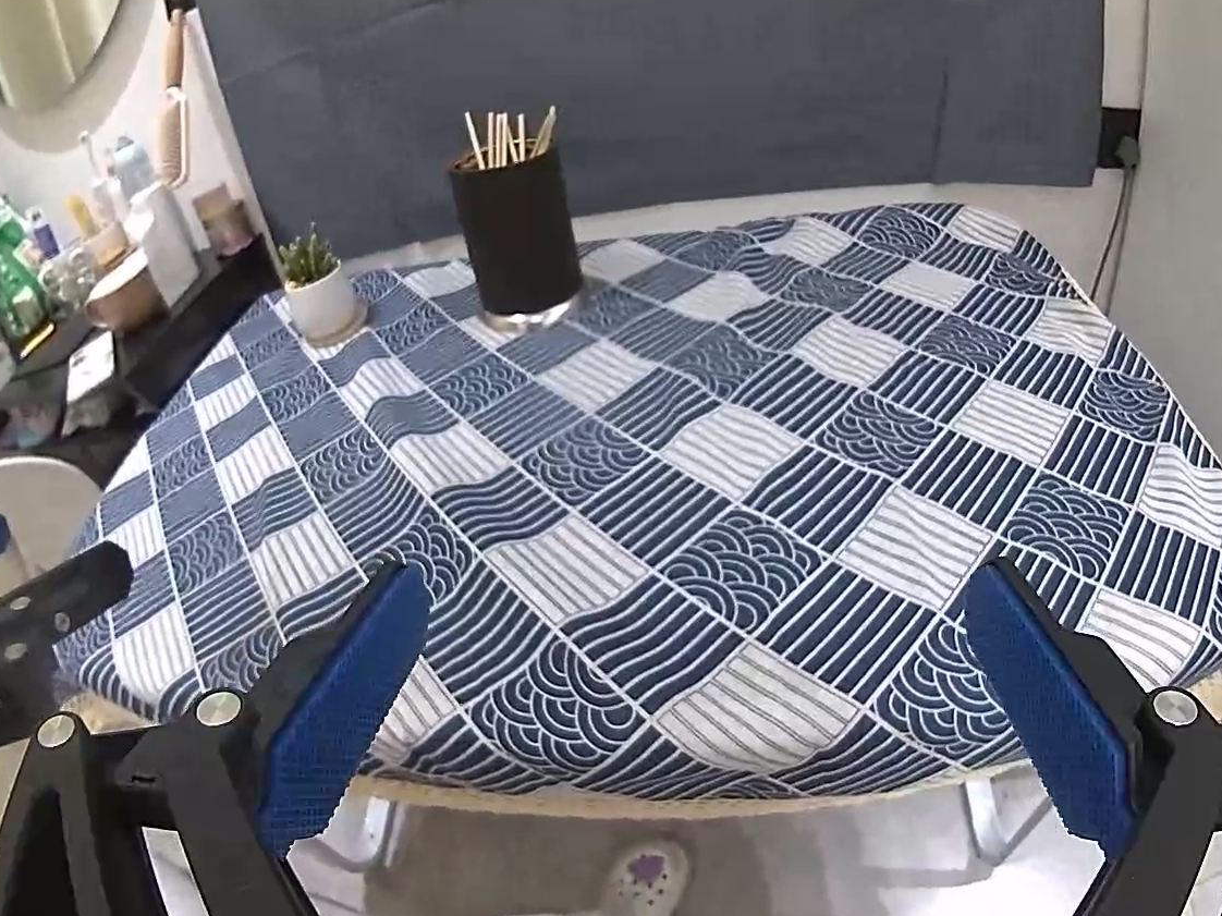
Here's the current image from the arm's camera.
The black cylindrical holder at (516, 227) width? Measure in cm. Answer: 10.1 centimetres
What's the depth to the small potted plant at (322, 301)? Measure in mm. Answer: 630 millimetres
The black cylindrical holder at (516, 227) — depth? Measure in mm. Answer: 579 millimetres
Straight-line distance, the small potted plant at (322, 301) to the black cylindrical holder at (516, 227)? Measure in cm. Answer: 24.3 centimetres
